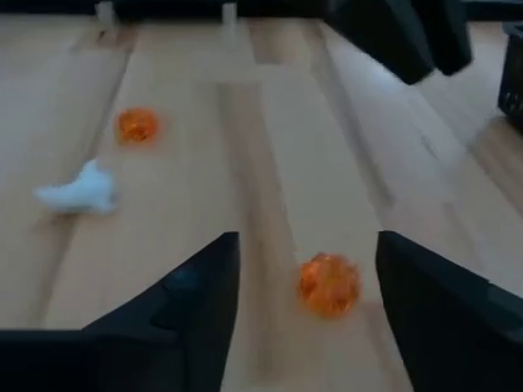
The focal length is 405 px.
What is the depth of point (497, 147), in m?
0.239
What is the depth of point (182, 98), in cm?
26.0
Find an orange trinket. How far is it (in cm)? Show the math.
Position in the image: (328, 283)
Edge pixels: (328, 254), (328, 318)
Size in pixels = 318 − 254 = 64 px
Actual size ≈ 2.4 cm
Depth = focal length × actual size / size in pixels = 405 × 2.4 / 64 = 15.2 cm
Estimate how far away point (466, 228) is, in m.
0.187
